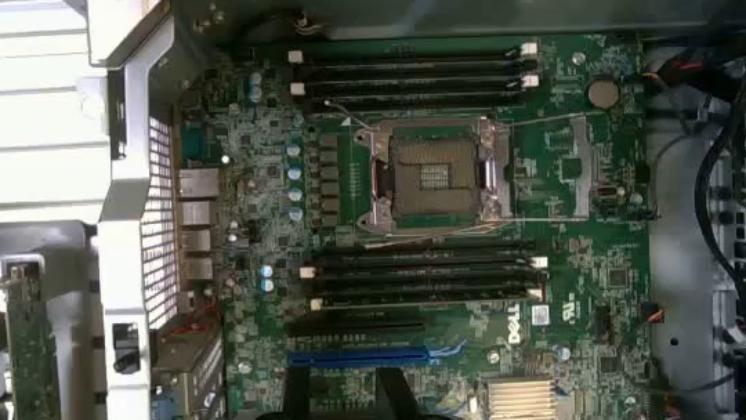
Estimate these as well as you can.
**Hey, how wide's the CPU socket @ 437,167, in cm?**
8.3 centimetres wide.

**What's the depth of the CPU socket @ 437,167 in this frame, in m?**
The depth is 0.355 metres.

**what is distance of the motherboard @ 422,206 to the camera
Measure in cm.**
I'd estimate 35.4 centimetres.

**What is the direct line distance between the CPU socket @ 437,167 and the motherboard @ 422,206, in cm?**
My estimate is 2.7 centimetres.

